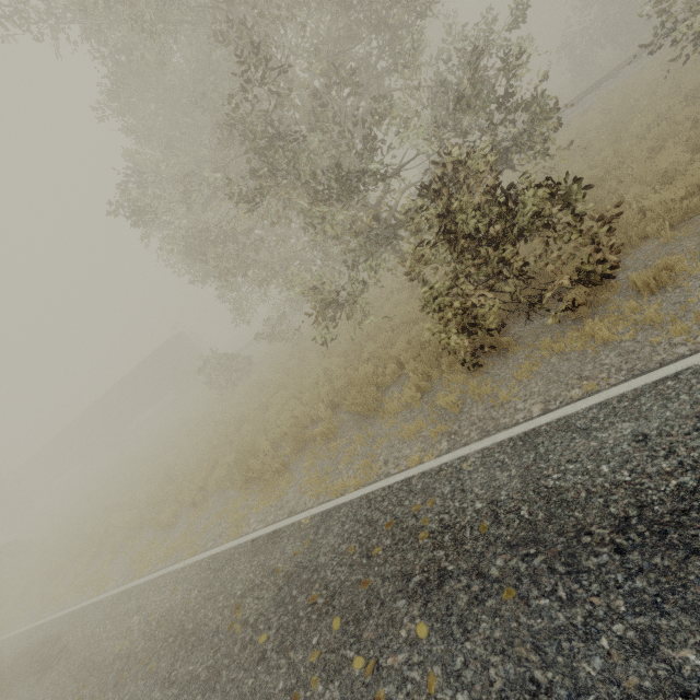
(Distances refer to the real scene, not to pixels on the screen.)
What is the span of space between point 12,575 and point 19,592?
5223mm

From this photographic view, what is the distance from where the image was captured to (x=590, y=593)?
9.32ft

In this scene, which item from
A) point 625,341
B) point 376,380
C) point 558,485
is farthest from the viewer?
point 376,380

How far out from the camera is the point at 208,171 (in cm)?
811

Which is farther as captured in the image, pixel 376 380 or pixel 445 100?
pixel 445 100

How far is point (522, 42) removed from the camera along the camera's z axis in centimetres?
1077

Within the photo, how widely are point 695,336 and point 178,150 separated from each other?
14.6 meters

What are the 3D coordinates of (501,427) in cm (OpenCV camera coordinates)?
(224, 114, 518)

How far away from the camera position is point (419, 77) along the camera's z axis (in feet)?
30.4

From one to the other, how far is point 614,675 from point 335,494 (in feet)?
14.8

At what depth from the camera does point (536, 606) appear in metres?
3.00

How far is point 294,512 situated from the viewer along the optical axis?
6.94m

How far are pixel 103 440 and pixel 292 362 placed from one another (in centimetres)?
3022

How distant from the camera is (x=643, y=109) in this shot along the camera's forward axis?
497 inches

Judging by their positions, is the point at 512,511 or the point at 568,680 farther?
the point at 512,511

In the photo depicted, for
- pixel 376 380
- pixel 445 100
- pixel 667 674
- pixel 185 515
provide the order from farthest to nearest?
pixel 445 100 → pixel 185 515 → pixel 376 380 → pixel 667 674

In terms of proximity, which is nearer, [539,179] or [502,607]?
[502,607]

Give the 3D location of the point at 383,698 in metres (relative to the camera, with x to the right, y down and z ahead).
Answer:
(0.30, 3.16, 3.17)

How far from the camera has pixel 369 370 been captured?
30.1 feet

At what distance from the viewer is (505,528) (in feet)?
12.3

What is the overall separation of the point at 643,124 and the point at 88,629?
20.6 metres
